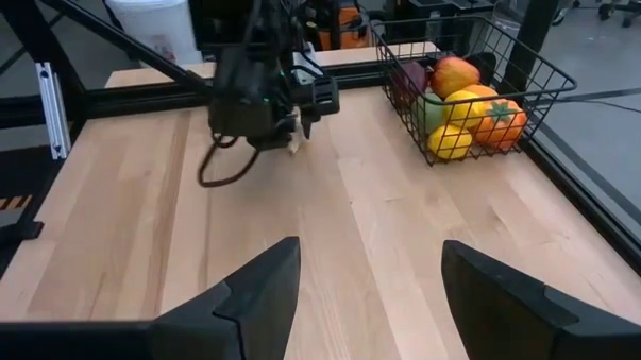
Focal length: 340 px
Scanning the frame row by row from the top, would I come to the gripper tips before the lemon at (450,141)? No.
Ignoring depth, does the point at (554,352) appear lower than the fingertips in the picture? Yes.
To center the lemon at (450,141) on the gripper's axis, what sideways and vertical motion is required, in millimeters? Right 148 millimeters, down 51 millimeters.
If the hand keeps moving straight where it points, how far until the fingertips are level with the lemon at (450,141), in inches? Approximately 16.0 inches.
